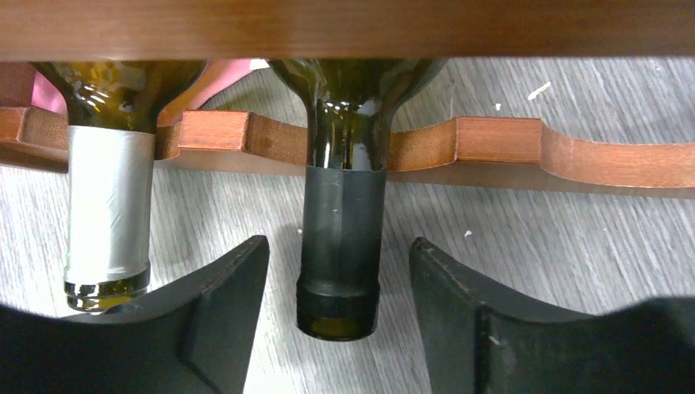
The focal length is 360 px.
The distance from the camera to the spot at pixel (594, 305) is 5 inches.
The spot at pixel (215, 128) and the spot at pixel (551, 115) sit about 5 inches from each other.
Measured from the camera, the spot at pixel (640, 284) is 5 inches away.
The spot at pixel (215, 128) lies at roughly 5 inches from the camera.
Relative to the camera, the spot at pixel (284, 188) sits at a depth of 7 inches.
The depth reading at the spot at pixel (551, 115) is 6 inches.
